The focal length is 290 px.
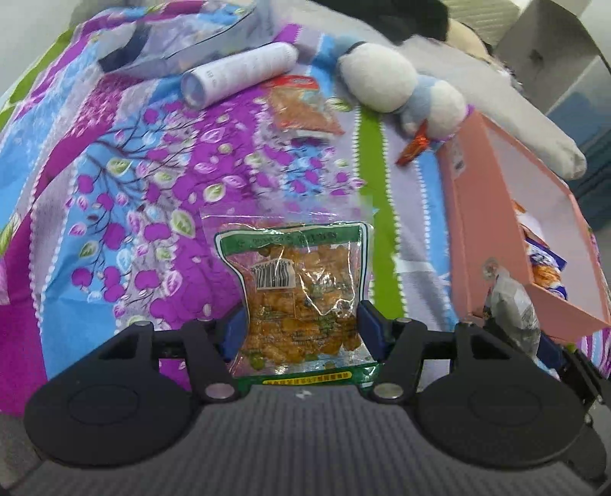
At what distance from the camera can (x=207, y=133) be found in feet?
1.011

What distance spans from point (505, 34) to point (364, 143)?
205.1 centimetres

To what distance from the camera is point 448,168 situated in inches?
16.15

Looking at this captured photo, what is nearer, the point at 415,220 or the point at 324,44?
the point at 415,220

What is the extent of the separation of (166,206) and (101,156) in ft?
0.291

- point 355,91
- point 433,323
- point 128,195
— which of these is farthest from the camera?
point 355,91

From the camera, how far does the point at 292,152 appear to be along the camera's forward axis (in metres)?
0.352

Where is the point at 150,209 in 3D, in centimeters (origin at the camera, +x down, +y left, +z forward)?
(-3.0, 15.4, 25.3)

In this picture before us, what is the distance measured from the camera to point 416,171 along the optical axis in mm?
411

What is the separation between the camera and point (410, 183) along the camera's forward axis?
0.393 meters

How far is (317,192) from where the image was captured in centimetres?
32.9

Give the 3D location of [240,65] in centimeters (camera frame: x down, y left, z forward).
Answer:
(-24.2, 9.1, 33.7)

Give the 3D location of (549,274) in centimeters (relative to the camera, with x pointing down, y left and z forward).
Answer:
(5.3, -37.3, 31.7)

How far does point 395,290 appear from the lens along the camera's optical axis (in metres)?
0.300

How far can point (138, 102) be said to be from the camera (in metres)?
0.289

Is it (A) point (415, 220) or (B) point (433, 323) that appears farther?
(A) point (415, 220)

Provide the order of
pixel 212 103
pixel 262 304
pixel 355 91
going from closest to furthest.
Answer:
pixel 262 304
pixel 212 103
pixel 355 91

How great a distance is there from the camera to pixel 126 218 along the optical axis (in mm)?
232

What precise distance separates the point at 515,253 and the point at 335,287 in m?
0.213

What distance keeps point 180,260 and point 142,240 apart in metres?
0.043

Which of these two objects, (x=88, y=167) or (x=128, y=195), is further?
(x=128, y=195)

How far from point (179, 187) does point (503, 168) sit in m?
0.536

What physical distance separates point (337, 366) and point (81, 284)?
0.715ft
